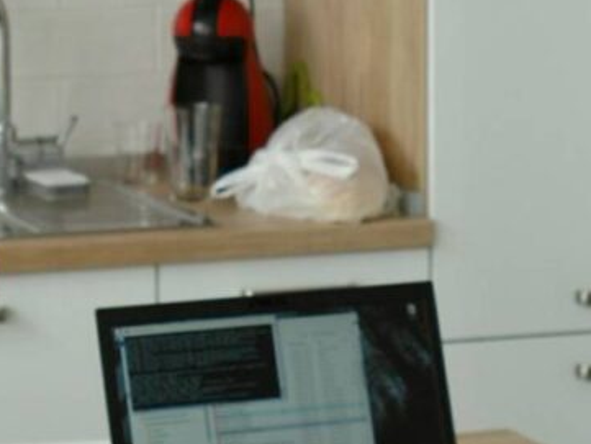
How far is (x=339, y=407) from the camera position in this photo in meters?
2.80

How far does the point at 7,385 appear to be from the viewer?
408 centimetres

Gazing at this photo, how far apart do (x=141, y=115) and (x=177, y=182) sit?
0.28 metres

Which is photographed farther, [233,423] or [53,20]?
[53,20]

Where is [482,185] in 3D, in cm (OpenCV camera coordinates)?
(31, -6, 430)

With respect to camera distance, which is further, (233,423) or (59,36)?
(59,36)

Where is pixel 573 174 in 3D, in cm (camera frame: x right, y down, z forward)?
(46, -8, 436)

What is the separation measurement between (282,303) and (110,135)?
6.42 ft

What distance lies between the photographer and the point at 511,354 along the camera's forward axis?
4.34 meters

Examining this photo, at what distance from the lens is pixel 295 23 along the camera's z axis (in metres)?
4.75

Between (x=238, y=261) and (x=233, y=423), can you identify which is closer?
(x=233, y=423)

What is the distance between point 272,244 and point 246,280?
2.9 inches

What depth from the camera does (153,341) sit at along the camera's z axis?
2.73m

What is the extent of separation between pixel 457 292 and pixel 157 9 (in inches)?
31.9

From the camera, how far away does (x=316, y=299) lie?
2.79 meters

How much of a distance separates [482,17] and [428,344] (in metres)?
1.52

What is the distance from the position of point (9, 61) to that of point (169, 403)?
1.89 meters

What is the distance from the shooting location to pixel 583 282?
437cm

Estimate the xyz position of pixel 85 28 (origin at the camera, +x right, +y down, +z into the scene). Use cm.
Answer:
(-37, -34, 465)

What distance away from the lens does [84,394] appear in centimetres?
413

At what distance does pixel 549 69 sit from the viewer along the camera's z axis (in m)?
4.32
